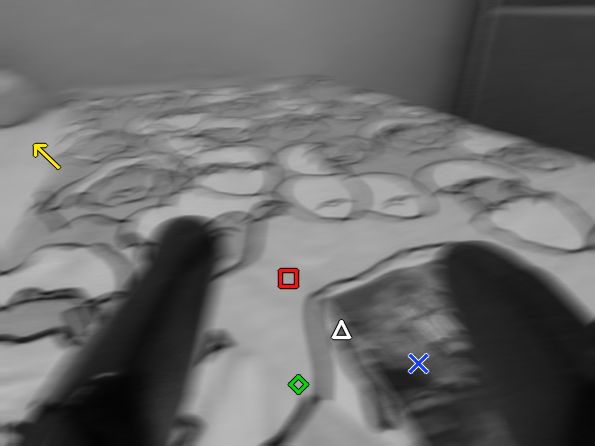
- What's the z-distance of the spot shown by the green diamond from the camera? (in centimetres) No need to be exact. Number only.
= 27
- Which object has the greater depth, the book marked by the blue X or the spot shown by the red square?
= spot shown by the red square
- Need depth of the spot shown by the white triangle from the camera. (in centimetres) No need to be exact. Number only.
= 31
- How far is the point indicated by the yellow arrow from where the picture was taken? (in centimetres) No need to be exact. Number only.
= 75
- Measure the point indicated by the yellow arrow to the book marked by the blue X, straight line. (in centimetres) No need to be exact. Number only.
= 81
